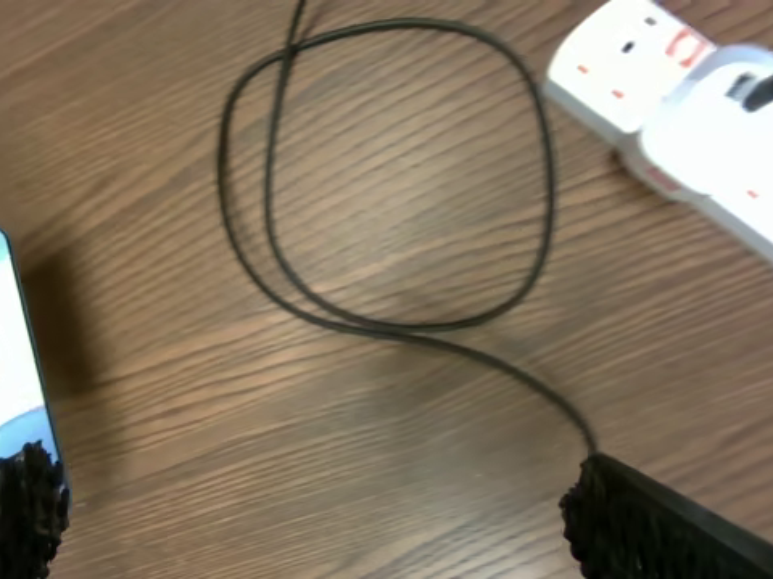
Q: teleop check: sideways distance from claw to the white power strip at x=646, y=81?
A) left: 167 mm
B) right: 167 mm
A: B)
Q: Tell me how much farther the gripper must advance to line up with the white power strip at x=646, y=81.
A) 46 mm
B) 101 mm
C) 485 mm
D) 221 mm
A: D)
